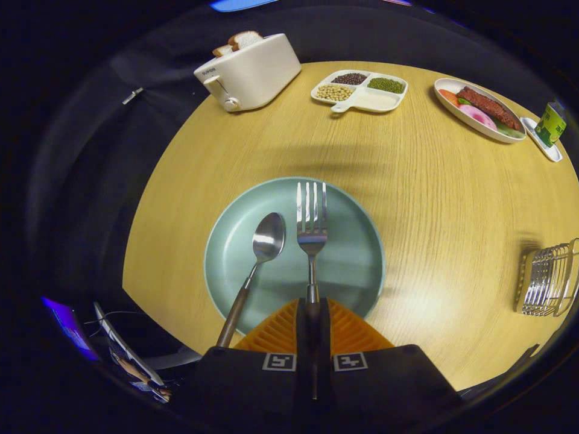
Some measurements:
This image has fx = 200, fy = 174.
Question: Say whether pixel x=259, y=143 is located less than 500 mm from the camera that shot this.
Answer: Yes.

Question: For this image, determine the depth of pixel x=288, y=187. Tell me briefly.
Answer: Depth: 229 mm.

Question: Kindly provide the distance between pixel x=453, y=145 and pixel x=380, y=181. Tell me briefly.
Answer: About 140 mm.

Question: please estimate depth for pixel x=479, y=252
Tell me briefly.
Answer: About 138 mm from the camera.

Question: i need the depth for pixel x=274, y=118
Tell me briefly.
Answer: Around 321 mm.

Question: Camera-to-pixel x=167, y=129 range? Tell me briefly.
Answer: Approximately 674 mm.

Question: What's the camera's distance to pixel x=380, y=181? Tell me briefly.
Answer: Somewhere near 211 mm.

